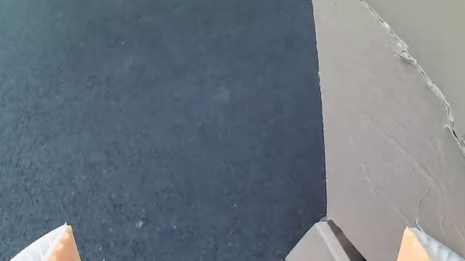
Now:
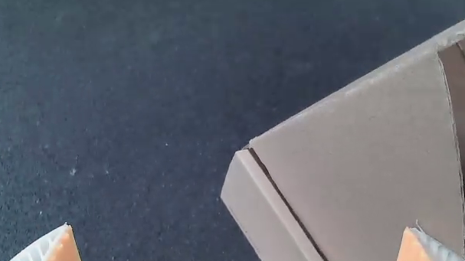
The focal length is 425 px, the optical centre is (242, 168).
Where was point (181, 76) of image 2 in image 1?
[251, 138]
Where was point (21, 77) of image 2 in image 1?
[87, 122]
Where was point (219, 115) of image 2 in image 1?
[287, 178]
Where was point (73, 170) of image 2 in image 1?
[140, 222]
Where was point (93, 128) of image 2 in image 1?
[162, 182]
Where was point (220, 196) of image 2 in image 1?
[285, 258]
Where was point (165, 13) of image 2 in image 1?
[235, 71]
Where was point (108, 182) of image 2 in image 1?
[175, 237]
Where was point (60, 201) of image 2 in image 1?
[124, 251]
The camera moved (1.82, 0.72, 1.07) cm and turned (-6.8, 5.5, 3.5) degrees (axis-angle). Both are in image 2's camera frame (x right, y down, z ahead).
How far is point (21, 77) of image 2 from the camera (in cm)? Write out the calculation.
Same point in image 1: (87, 122)
Lens distortion: too large to triangulate
Estimated depth ≈ 27.5 cm
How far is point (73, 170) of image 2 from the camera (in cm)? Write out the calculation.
Same point in image 1: (140, 222)
Lens distortion: too large to triangulate
Estimated depth ≈ 26.1 cm
